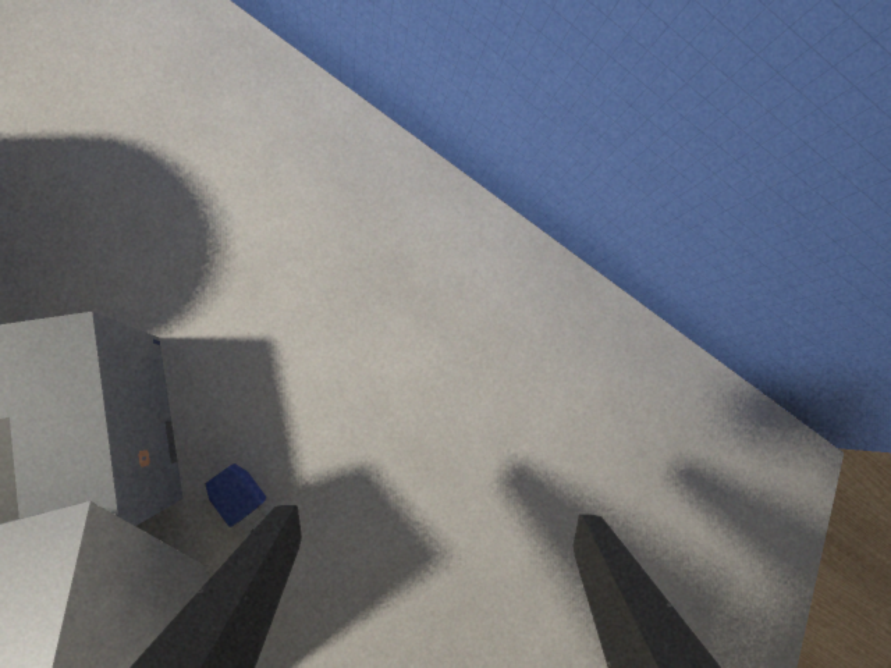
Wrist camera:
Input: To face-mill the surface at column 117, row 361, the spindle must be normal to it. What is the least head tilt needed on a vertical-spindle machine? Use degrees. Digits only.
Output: 90
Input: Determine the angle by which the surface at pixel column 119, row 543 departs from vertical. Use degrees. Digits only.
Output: 0
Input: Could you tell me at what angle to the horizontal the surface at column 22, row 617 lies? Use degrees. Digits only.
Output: 32
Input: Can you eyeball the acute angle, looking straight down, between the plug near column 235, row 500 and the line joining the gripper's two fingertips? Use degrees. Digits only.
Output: 50
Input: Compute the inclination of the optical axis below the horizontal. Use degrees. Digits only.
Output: 72
